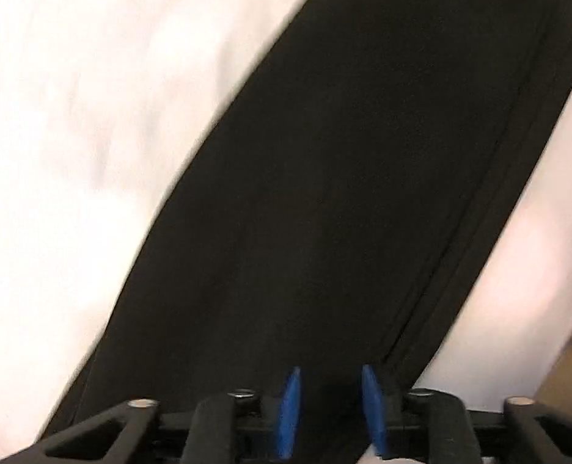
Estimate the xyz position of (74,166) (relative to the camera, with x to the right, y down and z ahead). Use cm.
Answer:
(-15.4, -4.8, 30.3)

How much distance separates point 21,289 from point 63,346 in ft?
0.189

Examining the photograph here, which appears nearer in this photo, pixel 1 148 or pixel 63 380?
pixel 63 380

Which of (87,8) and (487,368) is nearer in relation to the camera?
(487,368)

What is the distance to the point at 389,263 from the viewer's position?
0.225 metres

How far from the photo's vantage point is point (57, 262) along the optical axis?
283 mm

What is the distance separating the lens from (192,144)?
0.950 feet

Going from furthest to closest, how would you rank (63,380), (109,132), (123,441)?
(109,132)
(63,380)
(123,441)

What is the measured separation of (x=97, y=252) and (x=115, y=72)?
0.478 ft

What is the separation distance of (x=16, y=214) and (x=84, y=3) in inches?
8.46

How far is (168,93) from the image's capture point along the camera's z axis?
1.007ft

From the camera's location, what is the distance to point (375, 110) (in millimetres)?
236

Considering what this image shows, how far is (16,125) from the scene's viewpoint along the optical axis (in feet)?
1.087

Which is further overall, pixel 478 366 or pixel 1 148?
pixel 1 148

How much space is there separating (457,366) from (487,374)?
18 mm

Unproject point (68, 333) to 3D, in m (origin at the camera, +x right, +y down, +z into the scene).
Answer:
(-0.143, 0.063, 0.267)

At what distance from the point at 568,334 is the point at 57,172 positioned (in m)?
0.357

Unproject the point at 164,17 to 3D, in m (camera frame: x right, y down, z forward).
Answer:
(-0.103, -0.177, 0.337)

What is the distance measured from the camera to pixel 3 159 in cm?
32.2

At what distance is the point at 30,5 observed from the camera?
392 mm

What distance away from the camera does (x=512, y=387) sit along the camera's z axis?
21.6 centimetres

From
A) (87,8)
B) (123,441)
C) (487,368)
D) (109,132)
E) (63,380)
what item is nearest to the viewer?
(123,441)
